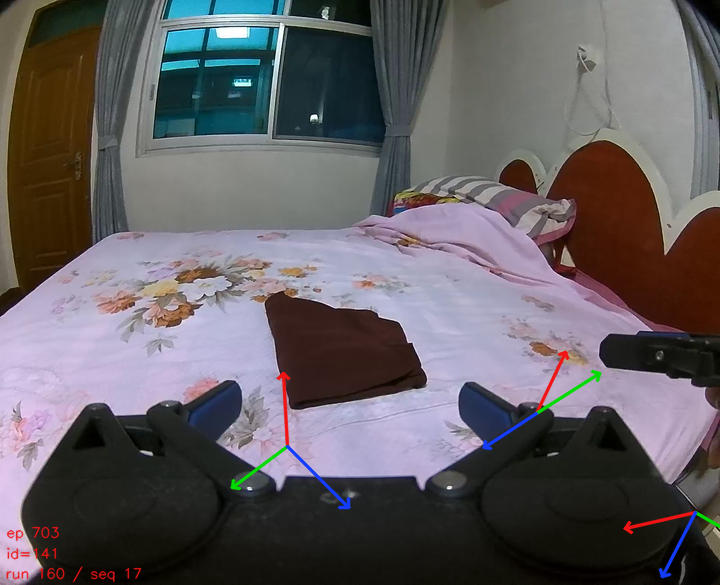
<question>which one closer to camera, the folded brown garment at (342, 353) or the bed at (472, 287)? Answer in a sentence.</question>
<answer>Depth-wise, of the folded brown garment at (342, 353) and the bed at (472, 287), the nearer is the folded brown garment.</answer>
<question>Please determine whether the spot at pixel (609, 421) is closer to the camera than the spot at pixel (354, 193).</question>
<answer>Yes</answer>
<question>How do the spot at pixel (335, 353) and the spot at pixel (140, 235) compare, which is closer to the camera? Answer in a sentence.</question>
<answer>When the spot at pixel (335, 353) and the spot at pixel (140, 235) are compared by distance to the camera, the closer is the spot at pixel (335, 353).</answer>
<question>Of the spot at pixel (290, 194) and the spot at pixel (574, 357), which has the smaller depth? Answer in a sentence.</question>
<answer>Of the spot at pixel (574, 357) and the spot at pixel (290, 194), the one nearer the lens is the spot at pixel (574, 357).</answer>
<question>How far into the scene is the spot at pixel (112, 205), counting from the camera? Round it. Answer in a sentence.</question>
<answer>Measured from the camera, the spot at pixel (112, 205) is 1.52 m away.</answer>
